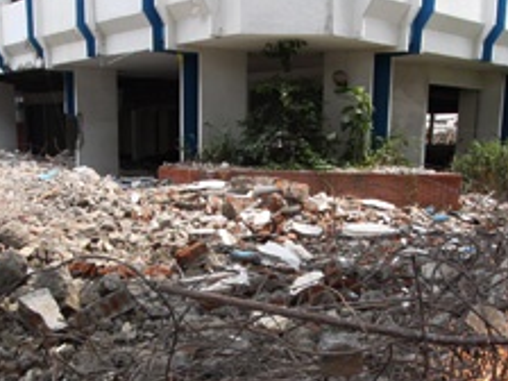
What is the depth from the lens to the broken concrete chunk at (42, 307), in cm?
338.0
